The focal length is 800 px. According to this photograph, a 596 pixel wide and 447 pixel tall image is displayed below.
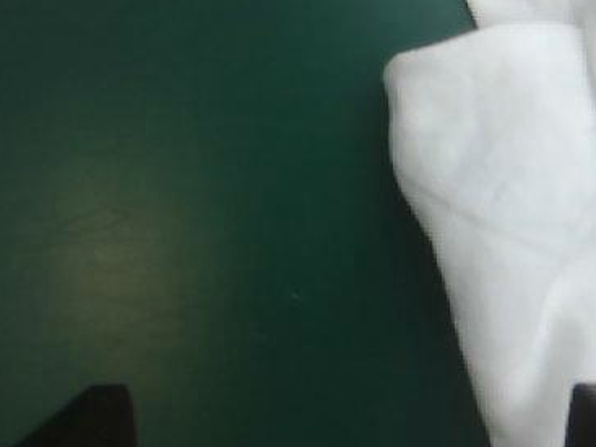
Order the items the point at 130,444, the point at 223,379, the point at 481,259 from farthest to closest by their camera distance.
the point at 223,379 > the point at 481,259 > the point at 130,444

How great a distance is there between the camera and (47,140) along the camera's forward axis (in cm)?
19.4

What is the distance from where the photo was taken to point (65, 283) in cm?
19.8

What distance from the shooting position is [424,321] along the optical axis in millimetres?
184

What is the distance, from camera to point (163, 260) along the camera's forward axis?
0.193 m

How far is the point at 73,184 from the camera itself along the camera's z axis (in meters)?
0.194

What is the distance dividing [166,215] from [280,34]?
50mm

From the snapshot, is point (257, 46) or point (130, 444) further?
point (257, 46)

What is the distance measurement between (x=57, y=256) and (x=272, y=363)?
0.189 feet

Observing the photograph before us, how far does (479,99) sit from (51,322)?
116 mm

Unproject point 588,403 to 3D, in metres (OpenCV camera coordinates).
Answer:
(0.039, 0.024, 0.106)

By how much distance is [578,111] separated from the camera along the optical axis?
0.509ft

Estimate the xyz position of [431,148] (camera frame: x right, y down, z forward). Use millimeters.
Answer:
(27, -15, 161)

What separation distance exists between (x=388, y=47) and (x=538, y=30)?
0.034 m

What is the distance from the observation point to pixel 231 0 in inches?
7.13

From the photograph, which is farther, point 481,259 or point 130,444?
point 481,259

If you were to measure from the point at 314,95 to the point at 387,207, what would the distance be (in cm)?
3.0

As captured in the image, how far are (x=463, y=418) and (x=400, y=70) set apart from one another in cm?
8.2

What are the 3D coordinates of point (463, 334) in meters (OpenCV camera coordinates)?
(0.035, 0.023, 0.166)

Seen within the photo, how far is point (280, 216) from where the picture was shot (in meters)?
0.186

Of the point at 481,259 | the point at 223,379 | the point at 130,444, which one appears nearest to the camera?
the point at 130,444

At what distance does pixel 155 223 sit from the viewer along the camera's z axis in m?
0.192
